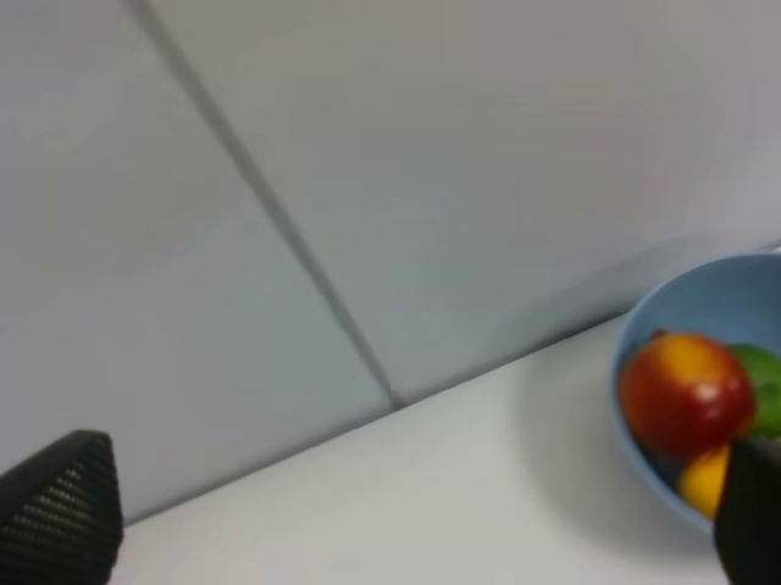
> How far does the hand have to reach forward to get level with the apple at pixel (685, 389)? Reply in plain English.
Projected onto the approach axis, the distance from the fingertips to the apple at pixel (685, 389) comes to 25.4 centimetres.
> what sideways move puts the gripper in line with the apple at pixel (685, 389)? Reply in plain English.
To be in line with the apple at pixel (685, 389), the fingertips should slide 15.7 centimetres to the right.
